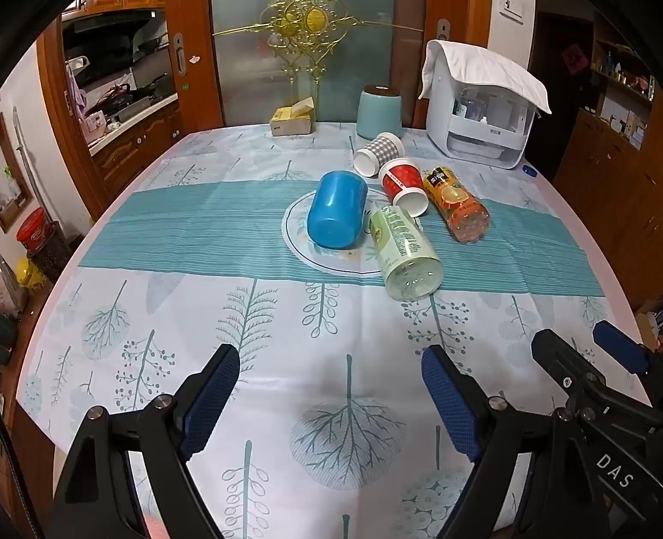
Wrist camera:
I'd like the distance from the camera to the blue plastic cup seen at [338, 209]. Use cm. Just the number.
31.0
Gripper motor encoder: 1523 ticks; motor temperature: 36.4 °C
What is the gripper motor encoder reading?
1523 ticks
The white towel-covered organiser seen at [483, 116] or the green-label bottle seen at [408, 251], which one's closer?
green-label bottle
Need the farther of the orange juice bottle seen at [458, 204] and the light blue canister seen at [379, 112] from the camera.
light blue canister
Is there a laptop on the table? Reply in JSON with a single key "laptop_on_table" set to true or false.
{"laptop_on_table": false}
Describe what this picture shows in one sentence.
A gripper faces a table with a leaf-patterned cloth, where several cups and a bottle lie near a teal runner's centre, with a kitchen visible behind.
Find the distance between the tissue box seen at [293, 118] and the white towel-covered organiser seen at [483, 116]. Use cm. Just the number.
47.0
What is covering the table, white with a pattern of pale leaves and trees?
A tablecloth
